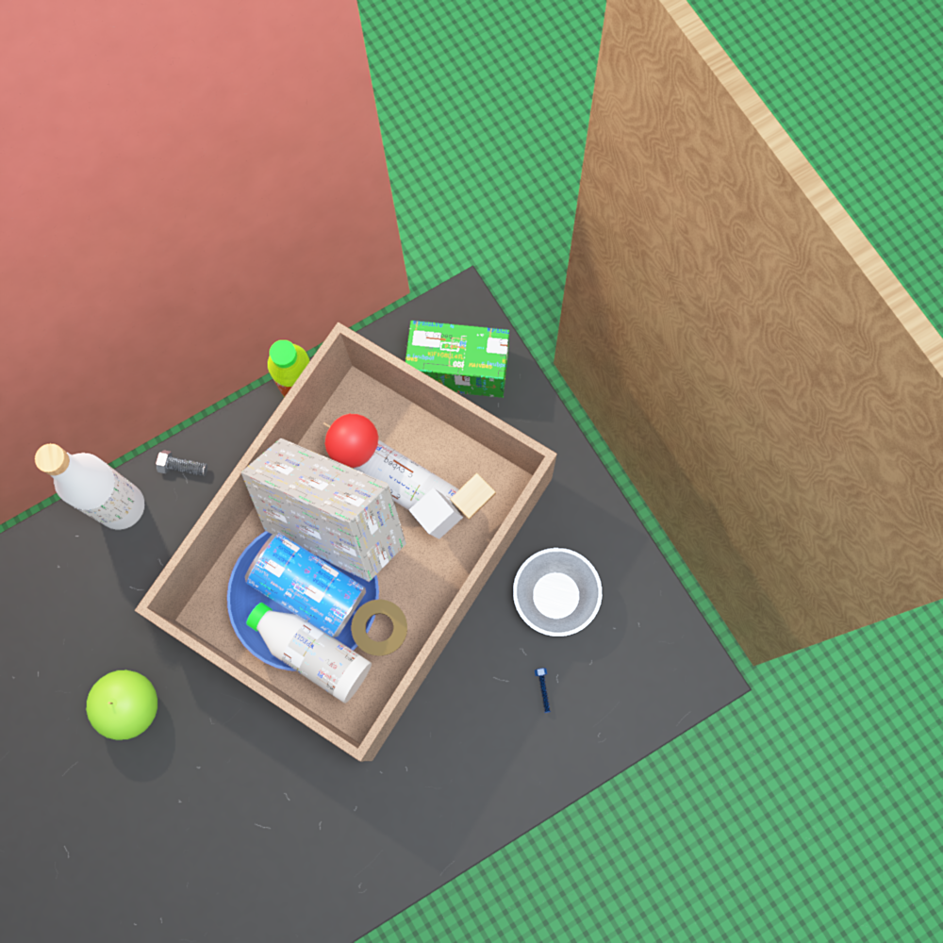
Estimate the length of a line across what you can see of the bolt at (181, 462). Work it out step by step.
True size ≈ 6.0 cm
Endpoints: (157, 461), (207, 464)
Size in pixels = √((207 - 157)² + (464 - 461)²) = 50 px
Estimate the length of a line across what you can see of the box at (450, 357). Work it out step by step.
True size ≈ 12.2 cm
Endpoints: (406, 353), (506, 363)
Size in pixels = √((506 - 406)² + (363 - 353)²) = 100 px
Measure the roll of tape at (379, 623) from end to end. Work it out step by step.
True size ≈ 6.2 cm
Endpoints: (379, 600), (379, 655)
Size in pixels = 655 - 600 = 55 px
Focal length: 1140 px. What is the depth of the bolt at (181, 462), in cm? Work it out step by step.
Depth = focal length × true size / size in pixels = 1140 × 6.0 / 50 = 136.8 cm
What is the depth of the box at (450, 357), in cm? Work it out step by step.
Depth = focal length × true size / size in pixels = 1140 × 12.2 / 100 = 139.1 cm
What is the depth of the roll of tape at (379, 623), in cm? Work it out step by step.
Depth = focal length × true size / size in pixels = 1140 × 6.2 / 55 = 128.5 cm
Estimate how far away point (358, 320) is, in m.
2.149
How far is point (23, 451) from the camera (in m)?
1.869
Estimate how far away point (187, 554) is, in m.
1.278
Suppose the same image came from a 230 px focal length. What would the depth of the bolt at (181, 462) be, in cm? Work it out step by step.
Depth = focal length × true size / size in pixels = 230 × 6.0 / 50 = 27.6 cm
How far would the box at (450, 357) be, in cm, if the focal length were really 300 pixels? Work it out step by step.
Depth = focal length × true size / size in pixels = 300 × 12.2 / 100 = 36.6 cm
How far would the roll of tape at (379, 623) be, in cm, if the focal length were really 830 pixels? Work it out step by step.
Depth = focal length × true size / size in pixels = 830 × 6.2 / 55 = 93.6 cm
